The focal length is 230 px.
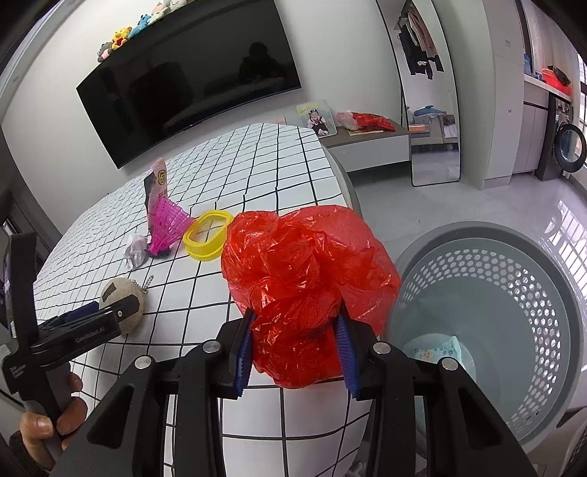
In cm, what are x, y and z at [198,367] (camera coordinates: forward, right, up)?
(6.2, -3.1, -4.2)

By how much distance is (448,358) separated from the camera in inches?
2.43

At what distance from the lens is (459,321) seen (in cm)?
29.6

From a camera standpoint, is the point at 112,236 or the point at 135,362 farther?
the point at 112,236

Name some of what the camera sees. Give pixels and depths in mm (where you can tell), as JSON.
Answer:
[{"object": "red bag", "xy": [307, 272], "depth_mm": 99}, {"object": "basket", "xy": [493, 313]}]

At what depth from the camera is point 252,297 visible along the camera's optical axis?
9.8 centimetres

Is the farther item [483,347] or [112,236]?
[112,236]

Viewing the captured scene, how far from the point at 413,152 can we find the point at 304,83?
799mm

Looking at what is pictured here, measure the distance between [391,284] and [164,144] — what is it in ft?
5.484

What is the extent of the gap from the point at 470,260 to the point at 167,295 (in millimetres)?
375

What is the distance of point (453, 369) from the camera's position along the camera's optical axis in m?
0.056

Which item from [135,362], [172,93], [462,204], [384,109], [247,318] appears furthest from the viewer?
[384,109]

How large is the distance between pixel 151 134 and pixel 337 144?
3.912ft

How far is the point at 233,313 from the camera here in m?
0.188

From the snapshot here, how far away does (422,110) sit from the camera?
1096 millimetres

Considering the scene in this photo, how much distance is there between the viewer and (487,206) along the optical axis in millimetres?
1082

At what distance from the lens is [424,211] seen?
119.7cm

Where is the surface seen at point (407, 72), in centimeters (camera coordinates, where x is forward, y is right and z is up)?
(95.6, 64.6, 96.9)
